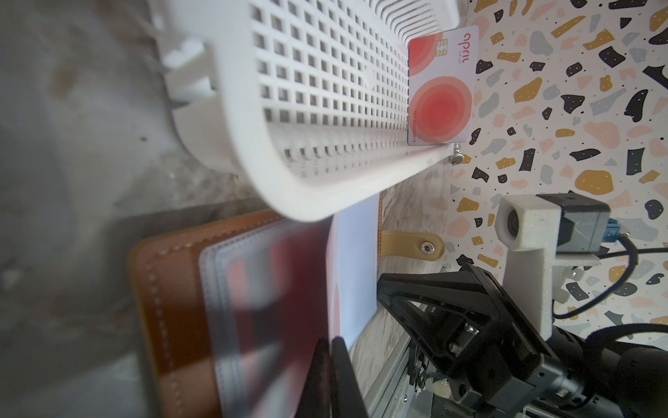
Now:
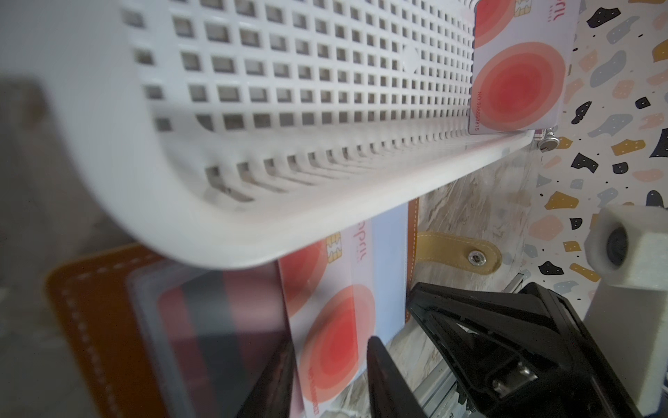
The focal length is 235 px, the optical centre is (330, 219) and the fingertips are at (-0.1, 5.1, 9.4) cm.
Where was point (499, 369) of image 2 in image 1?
[452, 334]
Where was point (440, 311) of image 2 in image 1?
[403, 295]
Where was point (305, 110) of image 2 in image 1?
[312, 112]
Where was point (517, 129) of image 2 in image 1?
[442, 142]
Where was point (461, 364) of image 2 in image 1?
[424, 337]
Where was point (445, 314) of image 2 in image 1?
[407, 296]
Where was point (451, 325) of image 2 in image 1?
[411, 307]
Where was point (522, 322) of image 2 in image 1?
[463, 291]
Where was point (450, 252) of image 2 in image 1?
[407, 245]
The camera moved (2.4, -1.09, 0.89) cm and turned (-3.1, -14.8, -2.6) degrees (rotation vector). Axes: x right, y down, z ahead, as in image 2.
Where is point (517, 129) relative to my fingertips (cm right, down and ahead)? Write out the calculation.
In image 1: (442, 142)
Lens distortion: small
With the camera's turn undone = (442, 142) rotated by (3.1, 14.8, 2.6) degrees = (538, 119)
Disparity in x = 538 − 517 = 21 px
Pixels from centre = 538 − 330 = 208 px
Depth = (focal length × move right − pixels from centre × move ahead) / disparity = (235 × 2.4 − 208 × 0.89) / 21 = (564 − 185.12) / 21 = 378.88 / 21 = 18.0 cm
Right of the camera ≈ 14.3 cm
Down from the camera ≈ -6.5 cm
Offset = (right, down, depth) − fingertips = (14.3, -6.5, 18.0) − (-0.1, 5.1, 9.4) = (14.4, -11.6, 8.6) cm
Between the fingers? no
